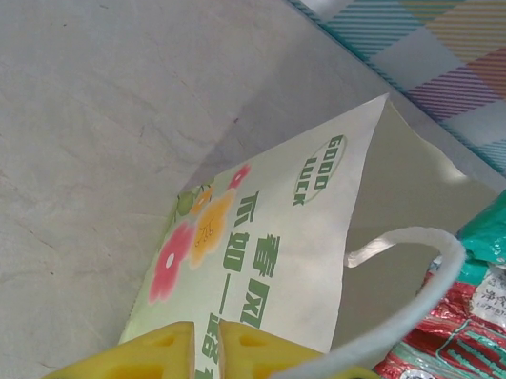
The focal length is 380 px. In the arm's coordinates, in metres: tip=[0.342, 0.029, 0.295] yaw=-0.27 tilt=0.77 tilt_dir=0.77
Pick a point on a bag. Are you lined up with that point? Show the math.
Bag: at (251, 251)
Going straight down, the gripper lands at: (71, 291)
Gap right in the picture ≈ 0.058 m
Gap up in the picture ≈ 0.026 m
Picture right, in the arm's axes = (cos(yaw), sin(yaw)) = (cos(-0.27), sin(-0.27)) = (0.964, -0.267)
Picture up, in the arm's axes = (-sin(yaw), cos(yaw)) = (0.267, 0.964)
Move = gap right × picture right + gap up × picture up = 0.058 × (0.964, -0.267) + 0.026 × (0.267, 0.964) = (0.063, 0.010) m
Goal = tip + move = (0.342, 0.029) + (0.063, 0.010) = (0.405, 0.039) m
Length of the move = √(0.063² + 0.010²) = 0.064 m
Lined up (within 0.02 m)? 0.064 ≥ 0.02, so no
